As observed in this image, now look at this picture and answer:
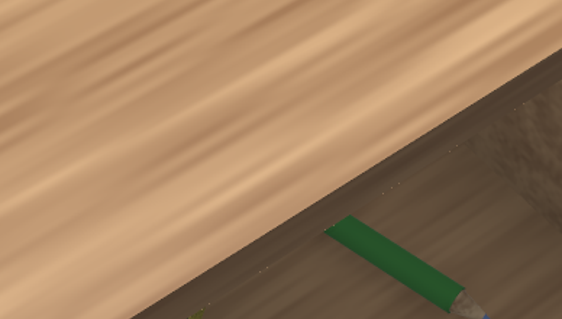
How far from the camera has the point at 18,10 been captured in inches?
11.11

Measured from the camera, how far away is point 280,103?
273 mm

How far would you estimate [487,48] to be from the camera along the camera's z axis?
0.935 ft

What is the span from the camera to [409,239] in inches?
18.00

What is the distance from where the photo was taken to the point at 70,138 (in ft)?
0.87
